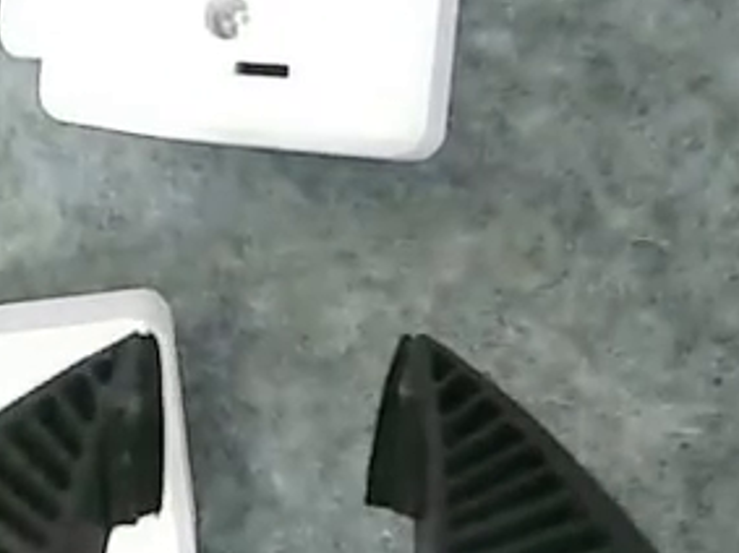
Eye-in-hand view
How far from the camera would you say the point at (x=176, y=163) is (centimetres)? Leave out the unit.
16.6

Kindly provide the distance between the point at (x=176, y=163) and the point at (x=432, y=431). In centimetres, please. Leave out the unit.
6.7

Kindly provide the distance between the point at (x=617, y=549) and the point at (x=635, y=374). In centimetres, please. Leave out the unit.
7.7

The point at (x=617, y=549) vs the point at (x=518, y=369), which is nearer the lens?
point at (x=617, y=549)

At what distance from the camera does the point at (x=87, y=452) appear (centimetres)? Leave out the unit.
11.0

